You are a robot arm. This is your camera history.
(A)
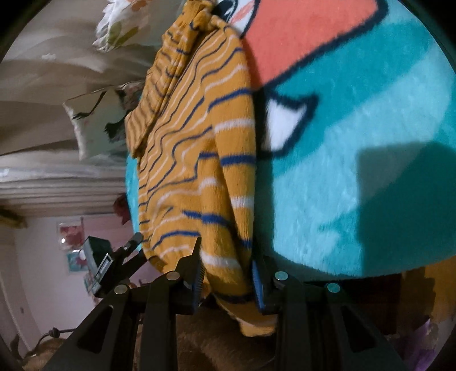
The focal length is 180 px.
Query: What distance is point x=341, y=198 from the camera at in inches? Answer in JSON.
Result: {"estimate_in": 2.8}
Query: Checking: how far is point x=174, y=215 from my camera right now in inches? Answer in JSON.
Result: {"estimate_in": 7.3}
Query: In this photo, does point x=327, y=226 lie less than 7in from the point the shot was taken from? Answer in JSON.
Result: {"estimate": true}
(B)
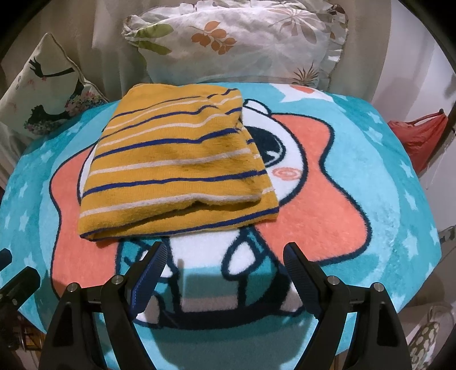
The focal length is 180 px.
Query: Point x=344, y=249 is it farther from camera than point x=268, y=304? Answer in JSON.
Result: {"estimate": true}
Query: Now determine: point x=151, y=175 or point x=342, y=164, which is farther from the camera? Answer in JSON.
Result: {"estimate": "point x=342, y=164"}
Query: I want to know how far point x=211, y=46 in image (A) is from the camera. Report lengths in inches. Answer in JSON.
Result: {"estimate_in": 5.2}
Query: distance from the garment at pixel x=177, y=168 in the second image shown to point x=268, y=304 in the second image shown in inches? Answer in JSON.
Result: {"estimate_in": 6.1}
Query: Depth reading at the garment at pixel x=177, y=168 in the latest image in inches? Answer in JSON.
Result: {"estimate_in": 6.2}
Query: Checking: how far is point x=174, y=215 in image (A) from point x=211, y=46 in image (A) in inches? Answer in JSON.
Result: {"estimate_in": 7.4}
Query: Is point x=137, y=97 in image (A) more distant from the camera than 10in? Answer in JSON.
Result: {"estimate": true}
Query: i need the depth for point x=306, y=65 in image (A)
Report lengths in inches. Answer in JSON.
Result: {"estimate_in": 2.9}
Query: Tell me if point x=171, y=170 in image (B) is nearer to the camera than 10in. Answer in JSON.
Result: {"estimate": true}
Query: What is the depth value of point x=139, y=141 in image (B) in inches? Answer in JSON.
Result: {"estimate_in": 6.2}
